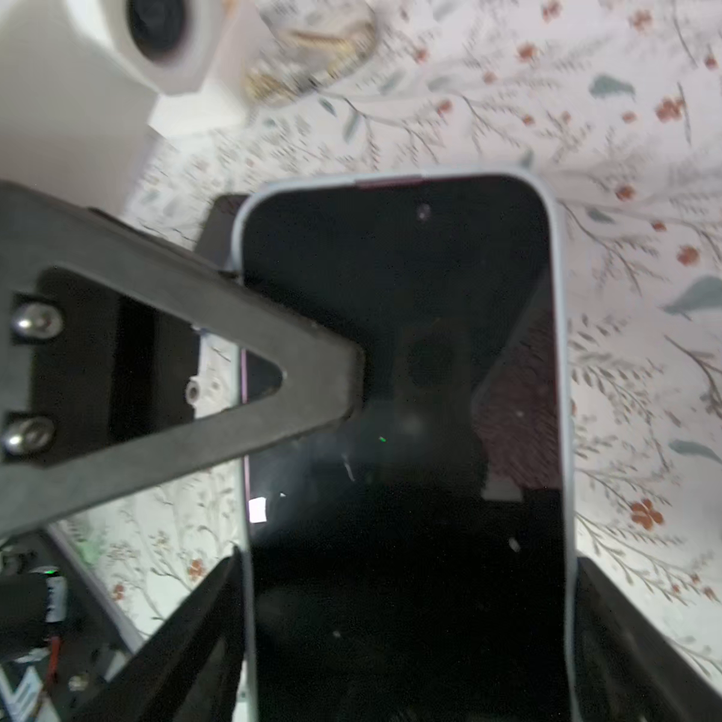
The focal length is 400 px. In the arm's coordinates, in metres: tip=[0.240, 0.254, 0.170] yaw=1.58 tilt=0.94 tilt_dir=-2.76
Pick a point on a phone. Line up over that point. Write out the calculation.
Phone: at (399, 313)
Going straight down, the gripper lands at: (406, 581)
Offset right in the image ≈ 0.010 m
Offset up in the image ≈ 0.053 m
Image right, in the arm's axes = (cos(yaw), sin(yaw)) = (cos(1.58), sin(1.58)) = (-0.009, 1.000)
Image up, in the arm's axes = (-sin(yaw), cos(yaw)) = (-1.000, -0.009)
Move = offset right * image right + offset up * image up = 0.010 * (-0.009, 1.000) + 0.053 * (-1.000, -0.009) = (-0.053, 0.010) m
Target = tip + move = (0.240, 0.254) + (-0.053, 0.010) = (0.187, 0.264) m
Length of the move = sqrt((-0.053)^2 + 0.010^2) = 0.054 m
Lined up to begin with (within 0.02 m)? 0.054 >= 0.02, so no
